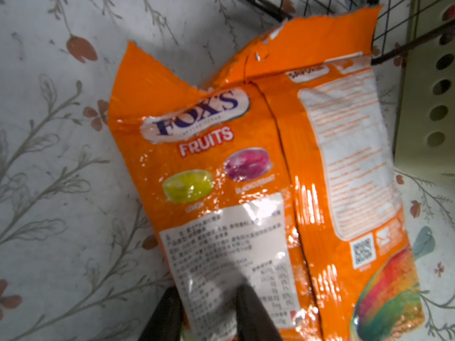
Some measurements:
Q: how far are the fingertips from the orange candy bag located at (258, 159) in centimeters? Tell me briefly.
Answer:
The gap is 6.2 centimeters.
